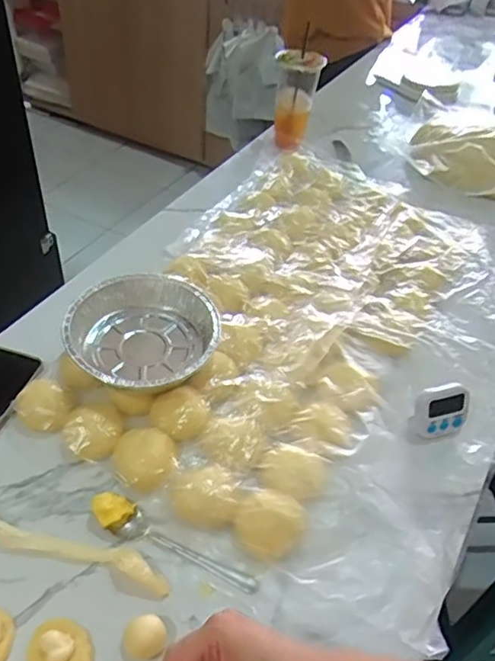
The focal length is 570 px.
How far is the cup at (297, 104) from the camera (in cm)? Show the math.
Endpoints: (296, 49), (293, 148)
Real span ≈ 18.4 cm
Apparent span = √((296 - 293)² + (148 - 49)²) = 99 px
Distance = focal length × real span / apparent span = 570 × 18.4 / 99 = 105.9 cm
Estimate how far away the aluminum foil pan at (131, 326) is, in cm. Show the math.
Endpoints: (61, 333), (221, 333)
Real span ≈ 18.6 cm
Apparent span = 221 - 61 = 160 px
Distance = focal length × real span / apparent span = 570 × 18.6 / 160 = 66.3 cm
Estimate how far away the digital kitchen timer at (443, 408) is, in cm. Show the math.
Endpoints: (414, 411), (467, 411)
Real span ≈ 6.1 cm
Apparent span = 467 - 414 = 53 px
Distance = focal length × real span / apparent span = 570 × 6.1 / 53 = 65.6 cm
